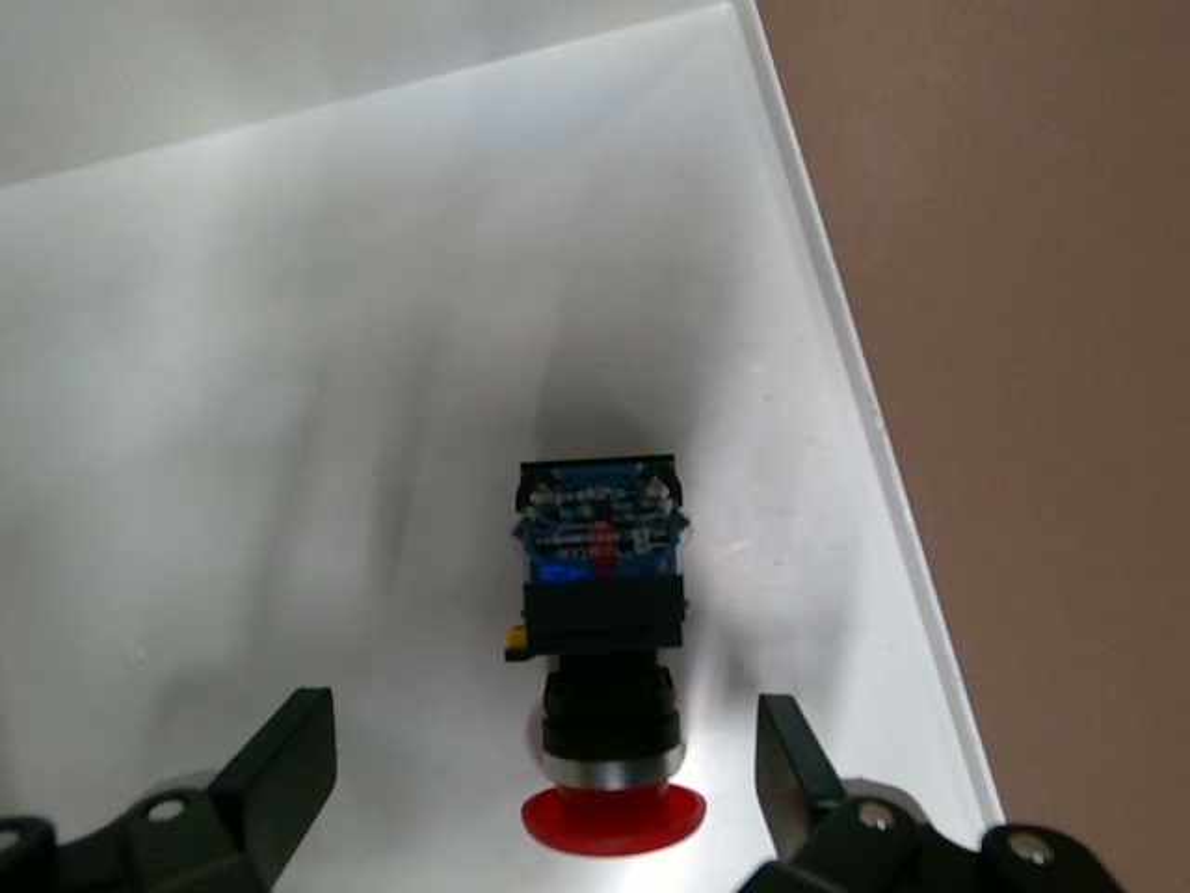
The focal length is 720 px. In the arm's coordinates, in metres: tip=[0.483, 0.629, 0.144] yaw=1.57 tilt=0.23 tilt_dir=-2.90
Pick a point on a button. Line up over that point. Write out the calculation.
Button: pixel (599, 614)
Where the gripper would land: (552, 711)
Offset right in the picture ≈ 0.012 m
Offset up in the picture ≈ 0.024 m
Picture right, in the arm's axes = (cos(yaw), sin(yaw)) = (cos(1.57), sin(1.57)) = (0.001, 1.000)
Picture up, in the arm's axes = (-sin(yaw), cos(yaw)) = (-1.000, 0.001)
Move = offset right × picture right + offset up × picture up = 0.012 × (0.001, 1.000) + 0.024 × (-1.000, 0.001) = (-0.024, 0.012) m
Goal = tip + move = (0.483, 0.629) + (-0.024, 0.012) = (0.459, 0.641) m
Distance to move = √((-0.024)² + 0.012²) = 0.027 m
Lined up before moving (within 0.02 m)? 0.027 ≥ 0.02, so no
